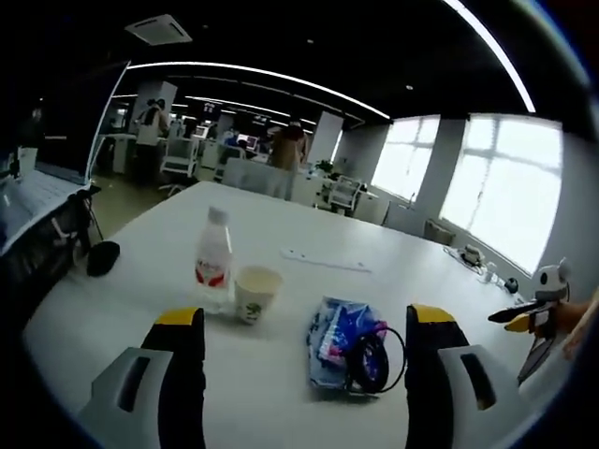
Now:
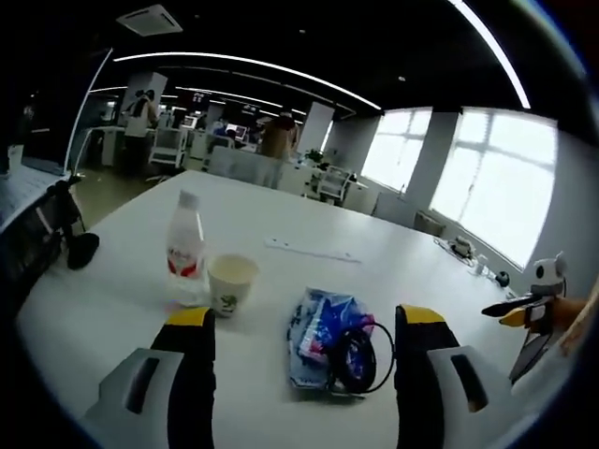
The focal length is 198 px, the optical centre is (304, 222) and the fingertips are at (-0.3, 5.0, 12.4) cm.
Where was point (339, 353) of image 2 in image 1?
[356, 356]
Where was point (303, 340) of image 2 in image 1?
[322, 345]
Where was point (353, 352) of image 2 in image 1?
[368, 355]
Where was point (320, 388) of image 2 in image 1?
[339, 388]
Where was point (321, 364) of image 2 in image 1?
[339, 366]
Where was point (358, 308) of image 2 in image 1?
[372, 315]
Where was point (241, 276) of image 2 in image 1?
[265, 286]
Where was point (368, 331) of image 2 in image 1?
[381, 336]
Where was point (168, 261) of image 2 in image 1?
[196, 272]
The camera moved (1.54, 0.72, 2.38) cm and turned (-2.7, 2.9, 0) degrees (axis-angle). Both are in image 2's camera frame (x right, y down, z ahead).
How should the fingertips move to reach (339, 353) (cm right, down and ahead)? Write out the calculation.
Match in image 1: (356, 356)
Lens distortion: too large to triangulate
Depth by eye ~ 19.7 cm
Right of the camera ~ 4.2 cm
Down from the camera ~ 15.7 cm
Offset = (right, down, depth) - fingertips = (4.2, 15.7, 19.7) - (-0.3, 5.0, 12.4) = (4.5, 10.7, 7.3) cm
Would closing now pinch that exact spot? no
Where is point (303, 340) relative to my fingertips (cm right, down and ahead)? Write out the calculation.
Match in image 1: (322, 345)
Lens distortion: too large to triangulate
Depth by eye ~ 24.7 cm
Right of the camera ~ -0.2 cm
Down from the camera ~ 17.0 cm
Offset = (right, down, depth) - fingertips = (-0.2, 17.0, 24.7) - (-0.3, 5.0, 12.4) = (0.1, 12.0, 12.3) cm
Would closing now pinch that exact spot? no
